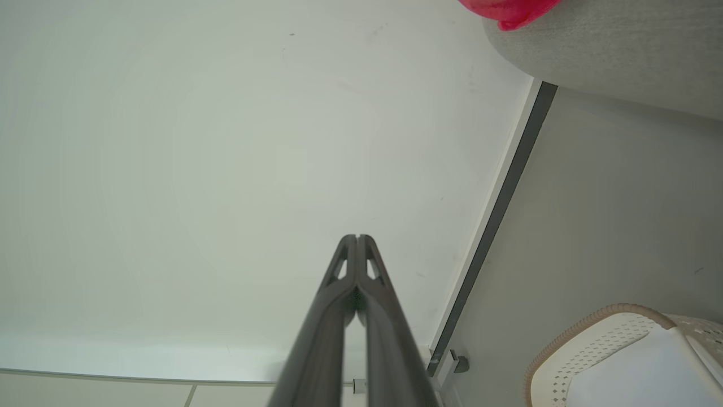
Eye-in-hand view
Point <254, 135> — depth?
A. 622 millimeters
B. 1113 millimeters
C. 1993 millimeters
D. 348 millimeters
A. 622 millimeters
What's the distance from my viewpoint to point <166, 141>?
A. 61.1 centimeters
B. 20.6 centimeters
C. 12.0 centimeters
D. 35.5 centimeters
A. 61.1 centimeters
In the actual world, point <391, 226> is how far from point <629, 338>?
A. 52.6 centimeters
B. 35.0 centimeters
A. 52.6 centimeters
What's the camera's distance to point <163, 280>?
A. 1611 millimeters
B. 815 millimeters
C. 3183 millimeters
B. 815 millimeters
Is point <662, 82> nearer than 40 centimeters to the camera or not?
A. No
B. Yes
B. Yes
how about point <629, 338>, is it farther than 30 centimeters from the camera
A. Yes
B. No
A. Yes
